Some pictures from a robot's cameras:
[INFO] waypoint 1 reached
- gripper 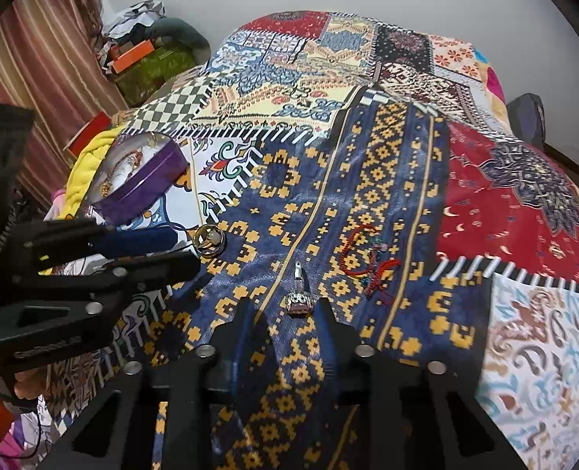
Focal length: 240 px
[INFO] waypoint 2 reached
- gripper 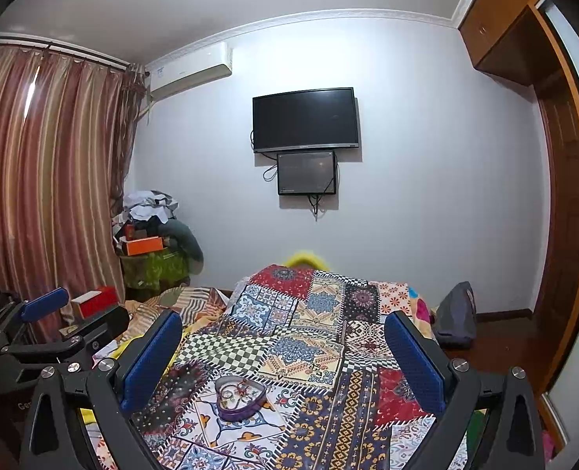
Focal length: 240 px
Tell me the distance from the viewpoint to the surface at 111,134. 66 inches
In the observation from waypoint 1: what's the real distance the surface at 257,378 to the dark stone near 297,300 2 inches
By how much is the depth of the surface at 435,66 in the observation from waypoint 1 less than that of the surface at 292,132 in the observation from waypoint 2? 47 inches
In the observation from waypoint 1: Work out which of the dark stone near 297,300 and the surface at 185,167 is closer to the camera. the dark stone near 297,300
